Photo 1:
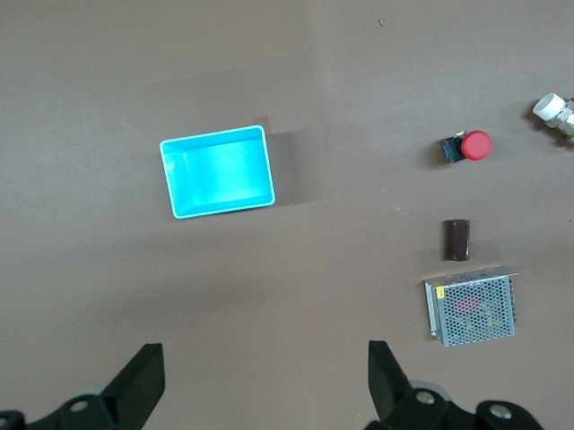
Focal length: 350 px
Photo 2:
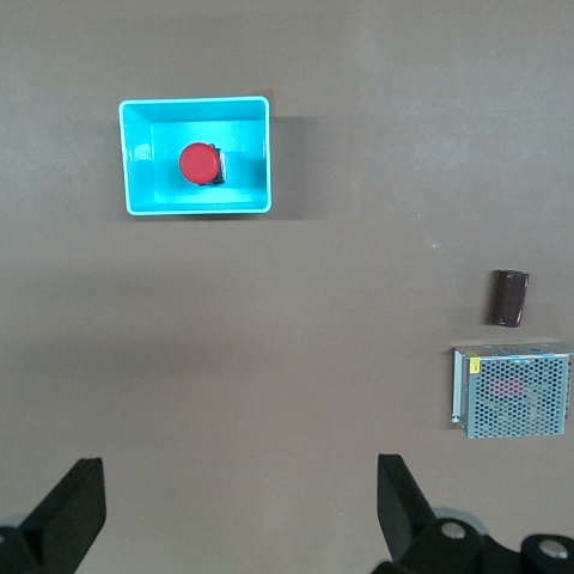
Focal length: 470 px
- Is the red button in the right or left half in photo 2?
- Left.
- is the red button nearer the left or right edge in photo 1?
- Right.
